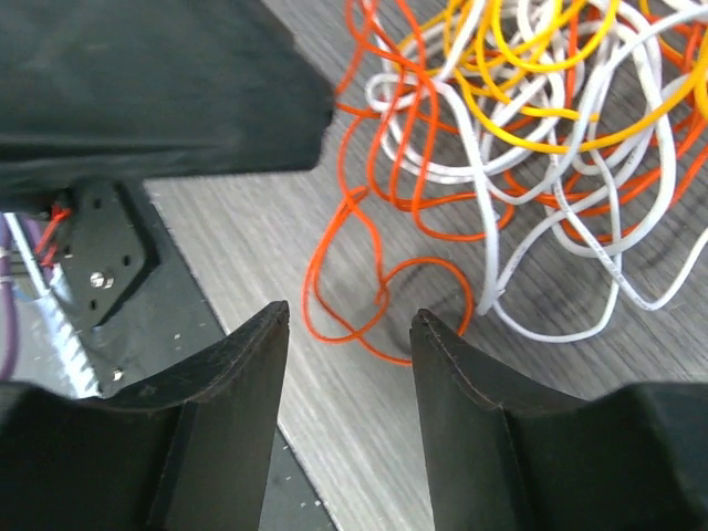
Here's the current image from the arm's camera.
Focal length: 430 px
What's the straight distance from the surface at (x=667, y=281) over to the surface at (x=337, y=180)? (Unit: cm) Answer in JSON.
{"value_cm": 11.4}
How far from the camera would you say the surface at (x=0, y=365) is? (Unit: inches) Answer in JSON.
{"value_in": 11.0}
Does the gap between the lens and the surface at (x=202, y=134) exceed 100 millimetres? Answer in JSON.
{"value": false}
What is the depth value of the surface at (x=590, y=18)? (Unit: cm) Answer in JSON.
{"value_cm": 11.6}
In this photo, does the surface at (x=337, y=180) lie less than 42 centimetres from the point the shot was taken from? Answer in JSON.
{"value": true}
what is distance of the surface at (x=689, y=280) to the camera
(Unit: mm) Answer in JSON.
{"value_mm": 118}
